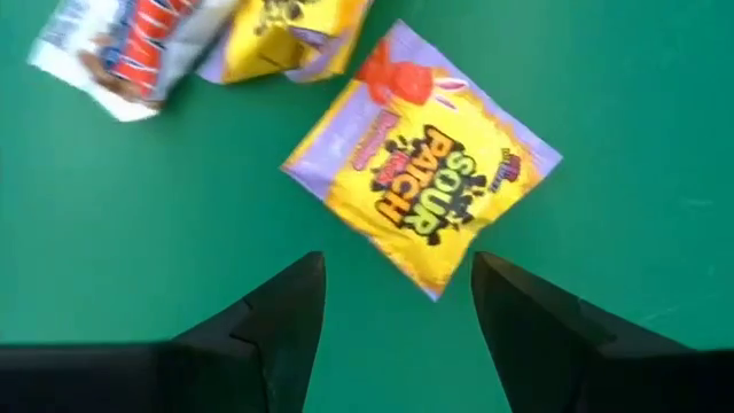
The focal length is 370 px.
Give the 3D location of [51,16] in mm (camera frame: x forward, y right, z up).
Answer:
(157, -134, 80)

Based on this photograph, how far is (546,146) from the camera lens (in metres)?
0.142

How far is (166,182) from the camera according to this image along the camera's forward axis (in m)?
0.162

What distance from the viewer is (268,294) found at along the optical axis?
0.074 metres

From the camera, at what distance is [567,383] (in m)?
0.066

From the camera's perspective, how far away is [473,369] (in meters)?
0.159

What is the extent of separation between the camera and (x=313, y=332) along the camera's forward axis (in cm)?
8.5

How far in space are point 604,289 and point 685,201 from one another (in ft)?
0.146

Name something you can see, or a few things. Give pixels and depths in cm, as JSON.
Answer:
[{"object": "green mat", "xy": [619, 69], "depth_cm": 13.8}, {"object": "white-and-red wrapper", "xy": [132, 52], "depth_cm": 13.4}, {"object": "yellow Sour Patch packet", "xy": [421, 176], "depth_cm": 13.6}]

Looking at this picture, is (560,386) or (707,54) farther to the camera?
(707,54)

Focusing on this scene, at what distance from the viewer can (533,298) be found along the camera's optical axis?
7.5cm

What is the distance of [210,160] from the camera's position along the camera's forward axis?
0.158 m

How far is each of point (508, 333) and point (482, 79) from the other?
3.80 inches

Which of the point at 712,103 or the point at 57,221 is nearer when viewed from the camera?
the point at 712,103

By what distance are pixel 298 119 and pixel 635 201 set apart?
0.136 m

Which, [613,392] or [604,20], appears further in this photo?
[604,20]

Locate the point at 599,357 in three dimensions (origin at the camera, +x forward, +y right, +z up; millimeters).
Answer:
(58, 36, -24)

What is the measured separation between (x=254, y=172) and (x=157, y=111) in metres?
0.049
